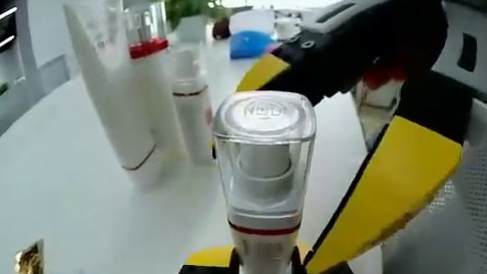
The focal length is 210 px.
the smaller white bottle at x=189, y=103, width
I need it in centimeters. 3.2
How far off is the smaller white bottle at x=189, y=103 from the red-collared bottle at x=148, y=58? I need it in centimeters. 5.6
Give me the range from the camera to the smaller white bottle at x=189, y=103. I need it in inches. 6.6
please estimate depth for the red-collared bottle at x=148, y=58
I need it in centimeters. 15.0
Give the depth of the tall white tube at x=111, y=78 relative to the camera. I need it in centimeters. 12.1
